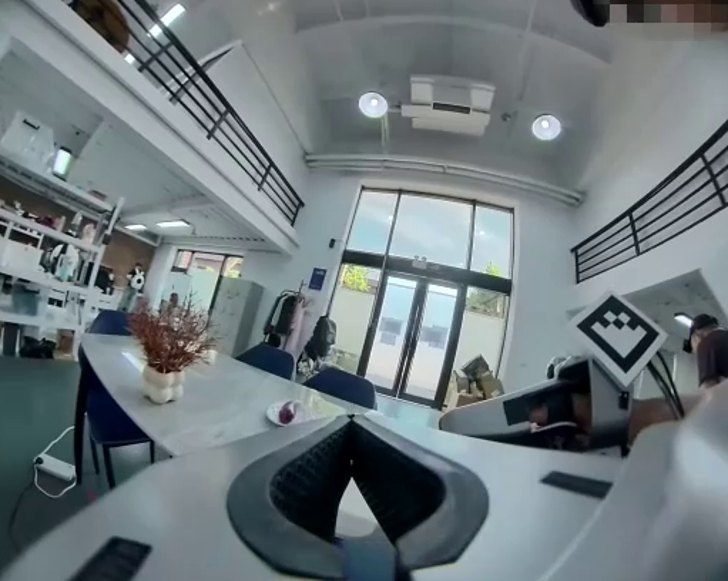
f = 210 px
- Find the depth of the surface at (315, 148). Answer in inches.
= 186.3
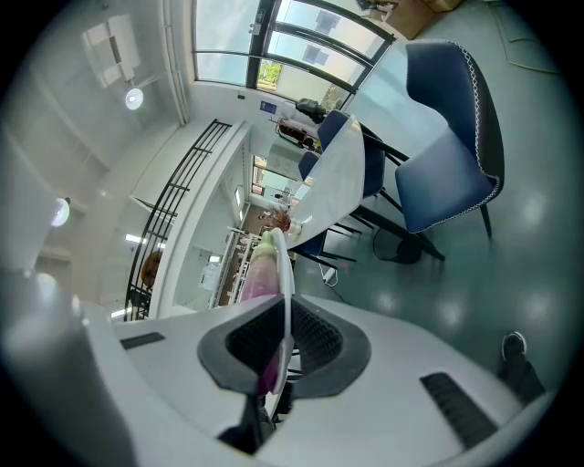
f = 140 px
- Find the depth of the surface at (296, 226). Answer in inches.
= 35.0
